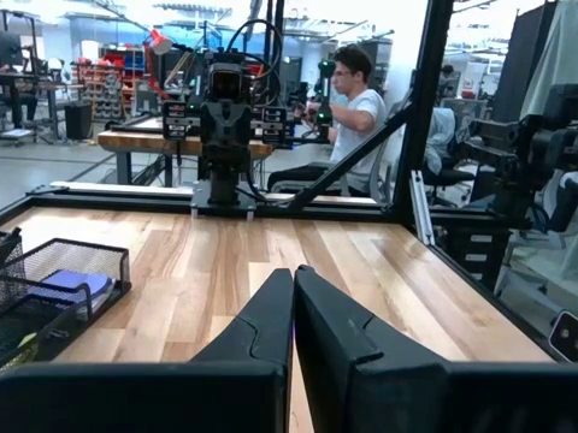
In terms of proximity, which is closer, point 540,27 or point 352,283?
point 352,283

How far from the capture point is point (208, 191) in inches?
31.16

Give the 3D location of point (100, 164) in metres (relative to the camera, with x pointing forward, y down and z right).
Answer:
(3.966, -0.551, -1.983)

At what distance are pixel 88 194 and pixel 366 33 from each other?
4.037 metres

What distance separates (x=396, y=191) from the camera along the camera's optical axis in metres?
0.780

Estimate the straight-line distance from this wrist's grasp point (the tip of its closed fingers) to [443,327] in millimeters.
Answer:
395

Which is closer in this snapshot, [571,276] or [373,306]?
[373,306]

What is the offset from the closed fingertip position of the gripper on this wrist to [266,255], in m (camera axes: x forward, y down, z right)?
(0.479, 0.039, -0.037)

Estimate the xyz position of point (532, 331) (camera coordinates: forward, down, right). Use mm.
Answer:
(453, 130, 274)

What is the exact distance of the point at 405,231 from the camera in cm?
74.6

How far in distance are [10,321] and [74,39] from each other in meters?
5.353

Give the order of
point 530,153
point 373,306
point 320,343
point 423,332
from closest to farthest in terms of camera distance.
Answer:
point 320,343 → point 423,332 → point 373,306 → point 530,153

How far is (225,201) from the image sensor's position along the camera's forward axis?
2.416ft

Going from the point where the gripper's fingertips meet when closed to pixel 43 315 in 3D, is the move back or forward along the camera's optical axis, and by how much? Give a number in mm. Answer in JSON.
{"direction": "forward", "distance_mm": 247}

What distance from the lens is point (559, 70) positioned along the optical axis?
2363 mm

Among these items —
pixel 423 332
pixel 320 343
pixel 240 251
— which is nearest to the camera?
pixel 320 343

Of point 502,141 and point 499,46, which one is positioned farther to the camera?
point 499,46

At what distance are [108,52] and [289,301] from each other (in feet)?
17.793

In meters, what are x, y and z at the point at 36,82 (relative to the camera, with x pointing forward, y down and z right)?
(4.594, -1.662, -3.120)

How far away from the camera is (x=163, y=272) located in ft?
1.666

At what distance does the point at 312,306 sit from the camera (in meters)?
0.084

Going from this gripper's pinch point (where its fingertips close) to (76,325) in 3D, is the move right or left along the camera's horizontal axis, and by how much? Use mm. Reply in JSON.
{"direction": "left", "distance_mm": 212}

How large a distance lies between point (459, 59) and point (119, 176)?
3.947 metres

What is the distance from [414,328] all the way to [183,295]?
0.881 feet

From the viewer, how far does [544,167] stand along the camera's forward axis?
709mm

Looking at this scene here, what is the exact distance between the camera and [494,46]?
4161mm

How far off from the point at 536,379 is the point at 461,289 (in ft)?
1.829
